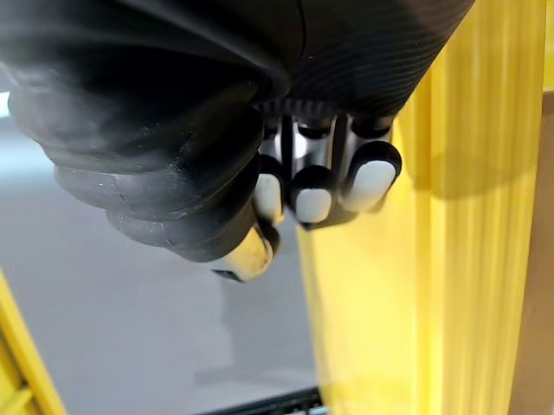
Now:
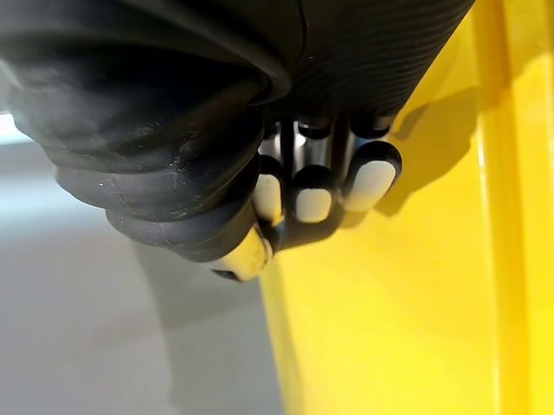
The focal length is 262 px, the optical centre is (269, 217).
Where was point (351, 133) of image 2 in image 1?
on the gripper
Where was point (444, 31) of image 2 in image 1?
on the gripper
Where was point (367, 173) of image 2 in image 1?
moved
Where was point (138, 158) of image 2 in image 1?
on the gripper
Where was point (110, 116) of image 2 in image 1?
on the gripper
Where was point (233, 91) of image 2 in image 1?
on the gripper
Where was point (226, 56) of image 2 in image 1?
on the gripper
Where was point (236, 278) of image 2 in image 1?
on the gripper
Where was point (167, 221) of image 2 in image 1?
on the gripper
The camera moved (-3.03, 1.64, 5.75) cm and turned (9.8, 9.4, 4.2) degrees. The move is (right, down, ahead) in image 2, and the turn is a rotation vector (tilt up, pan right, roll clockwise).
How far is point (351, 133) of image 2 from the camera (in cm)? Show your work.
Match in image 1: it moves with the camera, so can't triangulate
Depth ≈ 9.9 cm
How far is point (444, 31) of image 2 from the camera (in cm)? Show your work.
Match in image 1: it moves with the camera, so can't triangulate
Depth ≈ 6.3 cm
